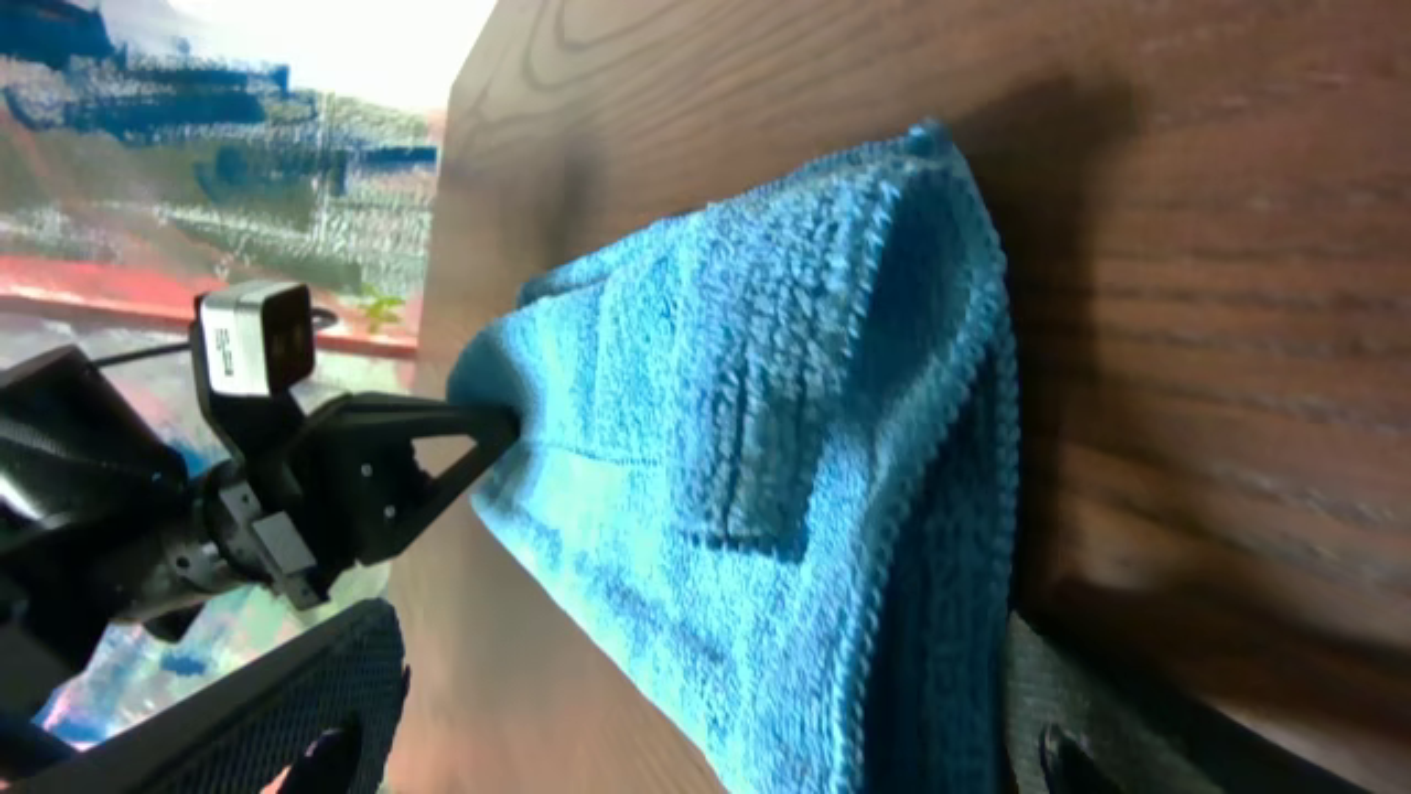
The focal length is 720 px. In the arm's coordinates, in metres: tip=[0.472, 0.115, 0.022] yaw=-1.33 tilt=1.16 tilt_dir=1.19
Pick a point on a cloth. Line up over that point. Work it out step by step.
Cloth: at (746, 495)
Where the gripper would land: (914, 632)
Offset right in the picture ≈ -0.004 m
Offset up in the picture ≈ 0.021 m
Picture right, in the arm's axes = (cos(yaw), sin(yaw)) = (cos(-1.33), sin(-1.33)) = (0.238, -0.971)
Picture up, in the arm's axes = (-sin(yaw), cos(yaw)) = (0.971, 0.238)
Move = offset right × picture right + offset up × picture up = -0.004 × (0.238, -0.971) + 0.021 × (0.971, 0.238) = (0.019, 0.009) m
Goal = tip + move = (0.472, 0.115) + (0.019, 0.009) = (0.491, 0.124) m
Distance to move = √(0.019² + 0.009²) = 0.021 m
Lined up to begin with (within 0.02 m)? 0.021 ≥ 0.02, so no
